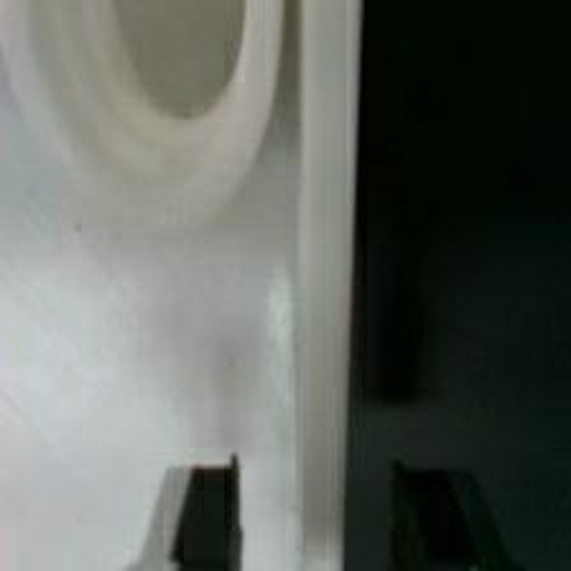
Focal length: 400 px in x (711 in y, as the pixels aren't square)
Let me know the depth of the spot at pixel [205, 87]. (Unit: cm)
The camera is 8.9 cm from the spot at pixel [205, 87].
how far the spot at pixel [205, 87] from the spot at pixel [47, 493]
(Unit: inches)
I get 3.1 in.
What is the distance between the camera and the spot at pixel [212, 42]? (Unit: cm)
Looks like 8.7 cm.
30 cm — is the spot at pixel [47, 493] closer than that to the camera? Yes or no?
Yes
